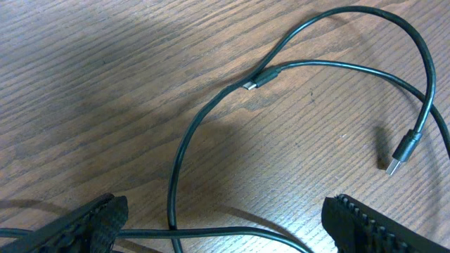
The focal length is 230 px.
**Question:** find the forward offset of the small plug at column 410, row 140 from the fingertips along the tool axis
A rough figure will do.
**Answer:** 3 in.

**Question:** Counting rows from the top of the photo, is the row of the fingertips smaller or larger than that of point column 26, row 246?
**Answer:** Smaller.

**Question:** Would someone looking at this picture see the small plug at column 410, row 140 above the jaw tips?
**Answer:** Yes.

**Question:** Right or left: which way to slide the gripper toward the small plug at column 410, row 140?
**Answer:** Right.

